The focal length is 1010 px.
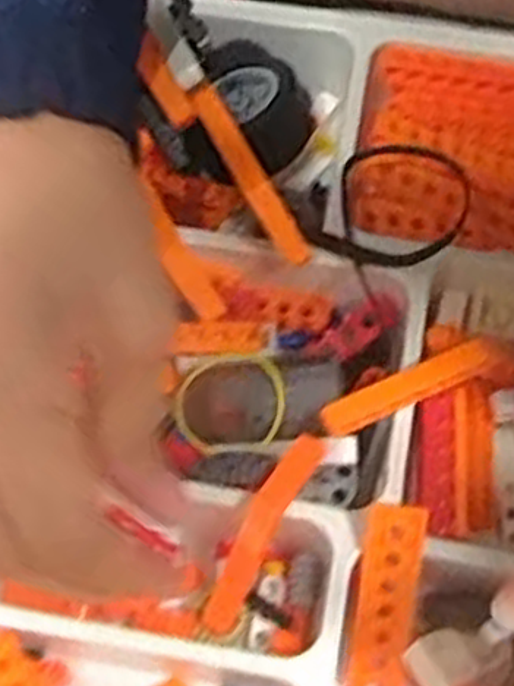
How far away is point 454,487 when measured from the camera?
0.297m

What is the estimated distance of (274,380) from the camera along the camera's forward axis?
1.005 ft

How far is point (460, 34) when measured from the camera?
365 mm

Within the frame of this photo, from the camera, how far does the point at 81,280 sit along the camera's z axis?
223 mm

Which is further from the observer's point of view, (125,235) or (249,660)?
(249,660)

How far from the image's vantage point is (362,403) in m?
0.297

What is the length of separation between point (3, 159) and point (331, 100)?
0.189m

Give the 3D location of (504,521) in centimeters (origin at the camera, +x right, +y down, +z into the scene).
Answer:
(7.7, 5.6, 31.3)

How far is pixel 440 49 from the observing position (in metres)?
0.362

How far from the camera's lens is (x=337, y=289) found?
340 mm

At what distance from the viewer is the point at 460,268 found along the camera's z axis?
333 mm

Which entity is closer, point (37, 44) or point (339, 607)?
point (37, 44)

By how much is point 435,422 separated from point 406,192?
0.275ft

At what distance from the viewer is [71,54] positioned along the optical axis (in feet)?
0.776

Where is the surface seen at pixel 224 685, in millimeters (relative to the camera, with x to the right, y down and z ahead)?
(-10, 102, 293)

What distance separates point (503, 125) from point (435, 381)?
0.362 feet

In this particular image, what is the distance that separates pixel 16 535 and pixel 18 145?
0.086 m

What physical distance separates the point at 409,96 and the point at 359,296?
77mm

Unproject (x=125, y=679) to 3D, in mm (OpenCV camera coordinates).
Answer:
(-39, 101, 294)

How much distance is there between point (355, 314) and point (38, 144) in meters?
0.136
